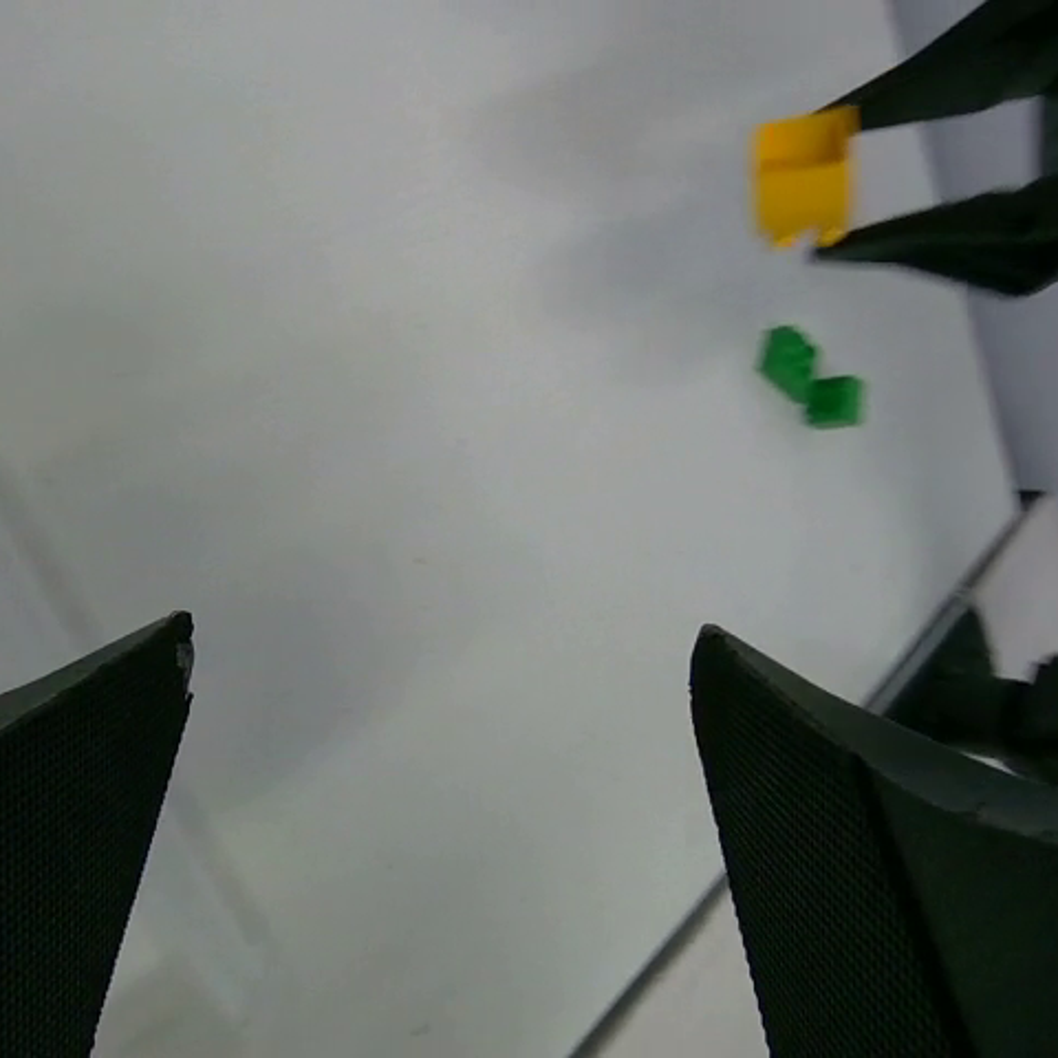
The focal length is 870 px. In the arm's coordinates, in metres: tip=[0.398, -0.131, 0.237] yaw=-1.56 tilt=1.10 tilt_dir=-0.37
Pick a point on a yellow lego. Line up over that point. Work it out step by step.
Yellow lego: pixel (799, 153)
Going straight down, the gripper lands at: (114, 617)
Offset right in the picture: about 0.153 m
Offset up in the picture: about 0.151 m
Picture right, in the arm's axes = (cos(yaw), sin(yaw)) = (cos(-1.56), sin(-1.56)) = (0.011, -1.000)
Picture up, in the arm's axes = (-sin(yaw), cos(yaw)) = (1.000, 0.011)
Move = offset right * picture right + offset up * picture up = 0.153 * (0.011, -1.000) + 0.151 * (1.000, 0.011) = (0.153, -0.151) m
New position = tip + move = (0.398, -0.131) + (0.153, -0.151) = (0.551, -0.282) m
Distance to move = sqrt(0.153^2 + (-0.151)^2) = 0.215 m
Lined up to begin with (within 0.02 m)? 0.215 >= 0.02, so no
